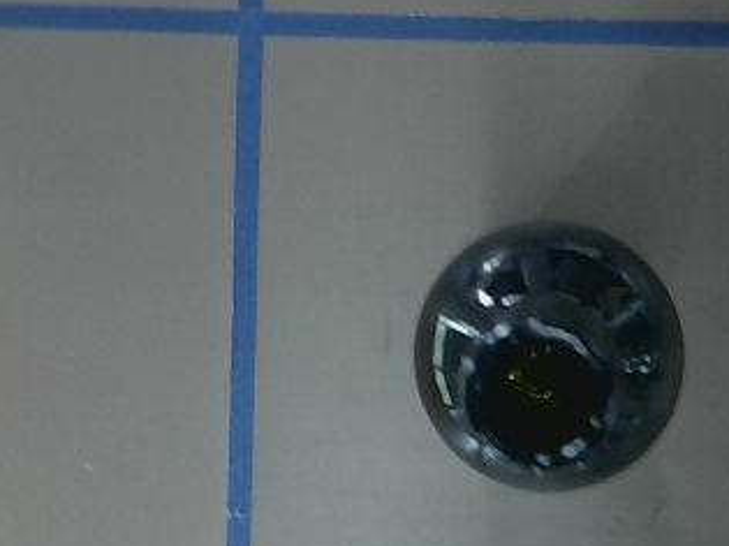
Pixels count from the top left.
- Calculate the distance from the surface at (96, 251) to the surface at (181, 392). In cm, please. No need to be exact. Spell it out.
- seven centimetres
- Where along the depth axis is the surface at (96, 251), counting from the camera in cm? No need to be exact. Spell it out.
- forty-six centimetres
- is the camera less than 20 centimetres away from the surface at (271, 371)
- no
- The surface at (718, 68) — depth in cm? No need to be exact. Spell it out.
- forty-one centimetres
